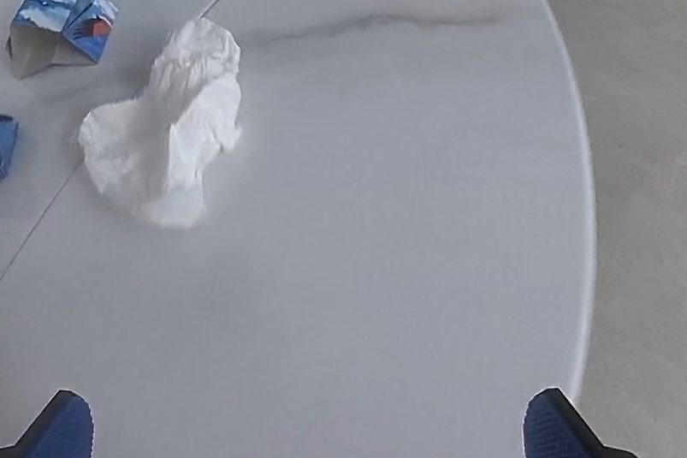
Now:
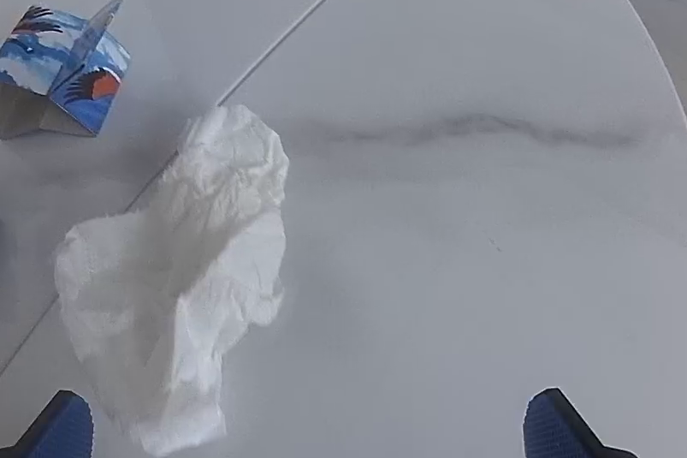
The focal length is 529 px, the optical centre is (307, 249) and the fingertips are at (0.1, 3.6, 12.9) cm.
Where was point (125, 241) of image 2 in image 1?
[128, 119]
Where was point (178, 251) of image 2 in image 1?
[168, 109]
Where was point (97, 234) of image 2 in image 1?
[106, 116]
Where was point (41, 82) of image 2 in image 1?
[56, 24]
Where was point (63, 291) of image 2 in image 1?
[86, 149]
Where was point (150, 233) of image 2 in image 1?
[146, 109]
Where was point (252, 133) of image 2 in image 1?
[213, 34]
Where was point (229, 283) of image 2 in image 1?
[204, 114]
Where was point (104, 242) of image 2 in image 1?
[113, 122]
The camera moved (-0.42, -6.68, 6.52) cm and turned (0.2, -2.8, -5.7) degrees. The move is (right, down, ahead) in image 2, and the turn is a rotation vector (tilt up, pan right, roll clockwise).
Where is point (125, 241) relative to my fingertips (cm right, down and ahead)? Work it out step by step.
Match in image 1: (128, 119)
Lens distortion: too large to triangulate
Estimated depth ~ 17.3 cm
Right of the camera ~ -6.2 cm
Down from the camera ~ -0.2 cm
Offset = (right, down, depth) - fingertips = (-6.2, -0.2, 17.3) - (0.1, 3.6, 12.9) = (-6.3, -3.8, 4.4) cm
Would the fingertips close on that exact spot? no
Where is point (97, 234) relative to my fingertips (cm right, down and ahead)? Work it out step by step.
Match in image 1: (106, 116)
Lens distortion: too large to triangulate
Estimated depth ~ 17.2 cm
Right of the camera ~ -7.2 cm
Down from the camera ~ -0.5 cm
Offset = (right, down, depth) - fingertips = (-7.2, -0.5, 17.2) - (0.1, 3.6, 12.9) = (-7.3, -4.1, 4.3) cm
Would the fingertips close on that exact spot? no
